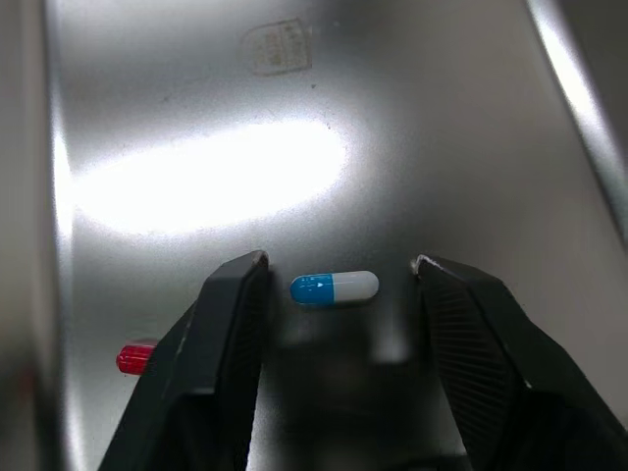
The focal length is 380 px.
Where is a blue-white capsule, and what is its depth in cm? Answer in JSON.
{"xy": [324, 288], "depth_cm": 10.0}
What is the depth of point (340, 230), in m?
0.111
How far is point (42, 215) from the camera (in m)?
0.114
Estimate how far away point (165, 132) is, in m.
0.117
